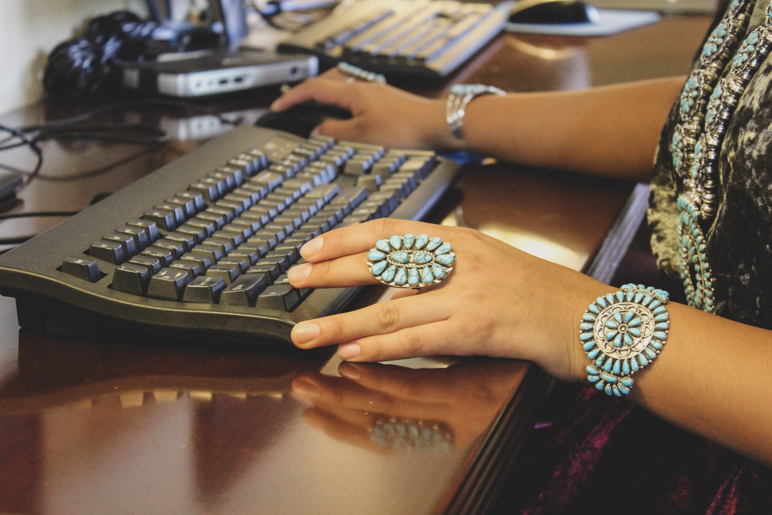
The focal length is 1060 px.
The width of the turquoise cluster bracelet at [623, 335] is 6.1 cm.
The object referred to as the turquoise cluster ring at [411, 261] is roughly 4.6 cm long.
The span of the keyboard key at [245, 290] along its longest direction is 2.9 cm.
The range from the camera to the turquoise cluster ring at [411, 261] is 56.2 cm.
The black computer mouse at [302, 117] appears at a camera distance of 86.5 cm.
